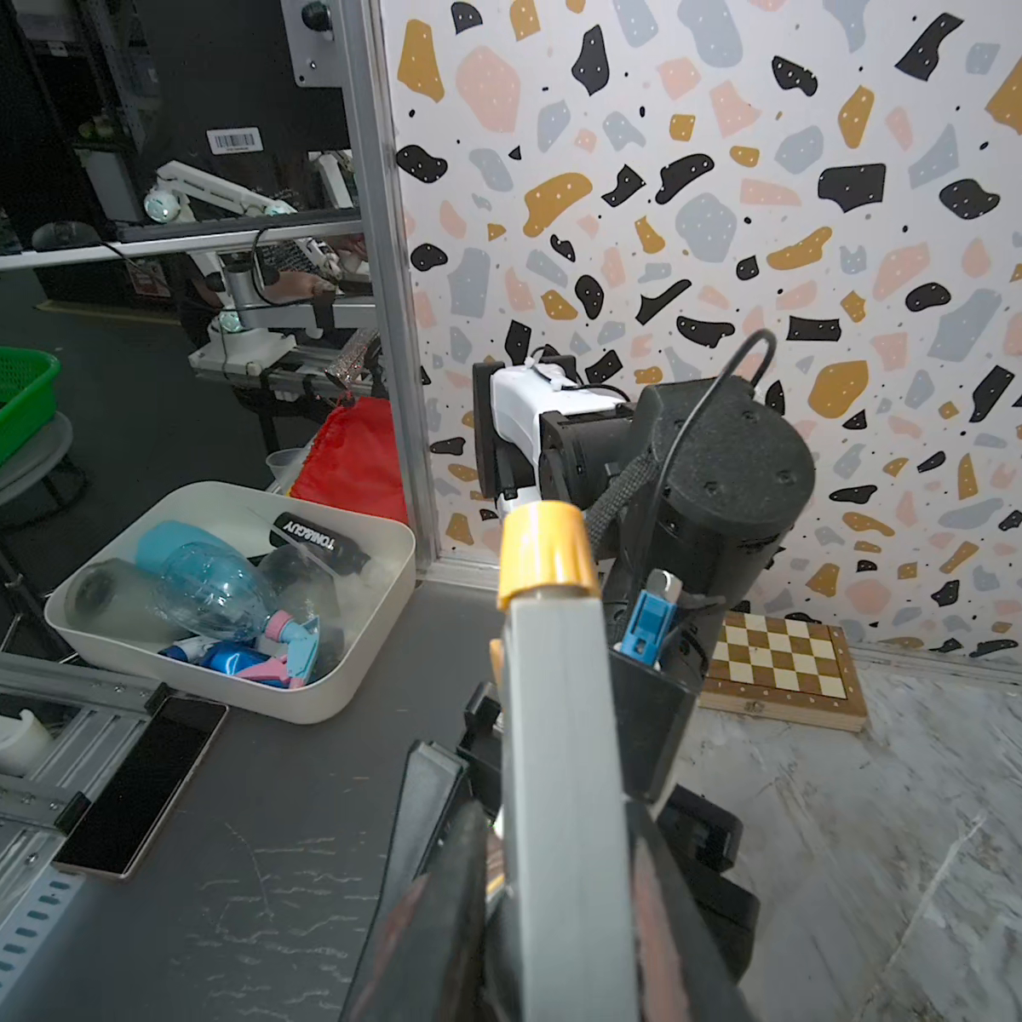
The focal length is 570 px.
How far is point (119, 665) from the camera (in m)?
0.626
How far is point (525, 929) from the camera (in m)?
0.069
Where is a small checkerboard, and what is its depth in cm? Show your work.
Position in the image: (783, 668)
Edges: (781, 719), (797, 620)
Span in the image = √((797 - 781)² + (719 - 620)²) = 100 px
Actual span ≈ 12.3 cm
Depth = focal length × actual span / span in the image = 570 × 12.3 / 100 = 70.1 cm
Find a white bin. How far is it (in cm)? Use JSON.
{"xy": [227, 508], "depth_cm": 78.0}
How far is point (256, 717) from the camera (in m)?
0.620
